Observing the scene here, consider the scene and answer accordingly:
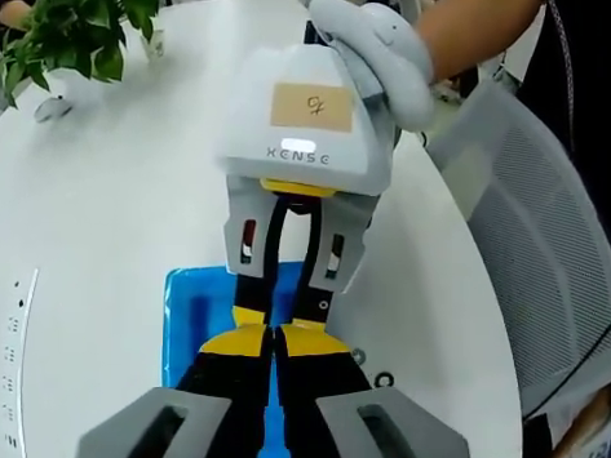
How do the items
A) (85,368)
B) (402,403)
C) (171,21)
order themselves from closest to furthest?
(402,403) < (85,368) < (171,21)

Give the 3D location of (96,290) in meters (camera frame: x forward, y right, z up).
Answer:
(0.227, -0.222, -0.075)

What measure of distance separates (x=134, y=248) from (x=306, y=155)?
0.875 ft

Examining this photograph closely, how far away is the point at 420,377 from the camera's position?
8.70 inches

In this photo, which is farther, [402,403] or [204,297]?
[204,297]

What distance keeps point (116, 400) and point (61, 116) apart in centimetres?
60.3

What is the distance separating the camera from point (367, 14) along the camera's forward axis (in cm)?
6.8

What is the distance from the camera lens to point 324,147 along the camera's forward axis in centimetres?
7.9

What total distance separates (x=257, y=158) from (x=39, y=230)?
0.395 m

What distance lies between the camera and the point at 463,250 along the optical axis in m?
0.304

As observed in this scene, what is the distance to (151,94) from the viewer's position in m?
0.434

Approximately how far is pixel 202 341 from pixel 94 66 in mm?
480

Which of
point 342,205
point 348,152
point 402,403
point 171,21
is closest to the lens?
point 402,403

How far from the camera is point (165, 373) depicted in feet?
0.519

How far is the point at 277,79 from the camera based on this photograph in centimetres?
7.9

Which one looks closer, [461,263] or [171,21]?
[461,263]

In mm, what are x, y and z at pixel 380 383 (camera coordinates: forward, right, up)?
(217, 73, -144)

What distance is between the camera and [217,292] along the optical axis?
0.779 ft

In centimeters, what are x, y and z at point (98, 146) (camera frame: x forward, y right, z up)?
(34.5, -34.4, 13.3)

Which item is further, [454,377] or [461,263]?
[461,263]

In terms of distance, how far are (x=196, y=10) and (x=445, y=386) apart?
1.480 meters

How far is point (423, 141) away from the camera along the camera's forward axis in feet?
1.417

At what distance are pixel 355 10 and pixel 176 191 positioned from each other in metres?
0.302
